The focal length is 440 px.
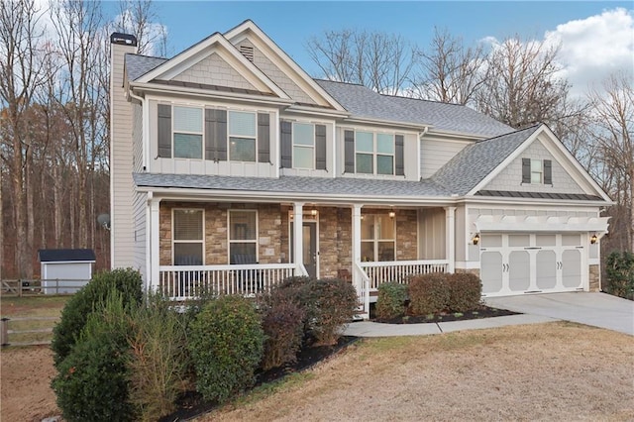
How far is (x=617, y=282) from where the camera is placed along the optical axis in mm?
13891

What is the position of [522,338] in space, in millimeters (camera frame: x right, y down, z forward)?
(3750, 2322, 7953)

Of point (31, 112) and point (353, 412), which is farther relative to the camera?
point (31, 112)

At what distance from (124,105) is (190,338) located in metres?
9.48

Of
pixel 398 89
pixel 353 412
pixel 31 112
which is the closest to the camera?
pixel 353 412

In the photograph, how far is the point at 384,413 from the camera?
5.12 meters

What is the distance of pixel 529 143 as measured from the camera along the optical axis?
42.4 feet

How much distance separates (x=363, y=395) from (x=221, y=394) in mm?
1941

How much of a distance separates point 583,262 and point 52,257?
771 inches

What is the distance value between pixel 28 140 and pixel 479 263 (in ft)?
72.6

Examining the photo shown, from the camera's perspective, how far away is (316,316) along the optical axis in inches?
312

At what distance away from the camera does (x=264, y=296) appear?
25.9 ft

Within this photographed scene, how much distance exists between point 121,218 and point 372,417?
1049 cm

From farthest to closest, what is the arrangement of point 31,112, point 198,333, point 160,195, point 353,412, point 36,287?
point 31,112 > point 36,287 > point 160,195 > point 198,333 > point 353,412

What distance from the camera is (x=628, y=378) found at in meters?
5.93

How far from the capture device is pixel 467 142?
15.3m

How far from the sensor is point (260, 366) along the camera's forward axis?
7090 millimetres

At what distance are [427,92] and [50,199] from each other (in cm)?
2548

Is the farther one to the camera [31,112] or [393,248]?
[31,112]

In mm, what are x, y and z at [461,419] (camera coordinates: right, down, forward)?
(1595, 2307, 4824)

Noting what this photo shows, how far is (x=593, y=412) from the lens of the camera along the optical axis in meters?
4.89

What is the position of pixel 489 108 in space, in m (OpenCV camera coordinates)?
(10.39, -6.16, 26.20)

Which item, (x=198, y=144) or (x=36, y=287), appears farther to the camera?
(x=36, y=287)
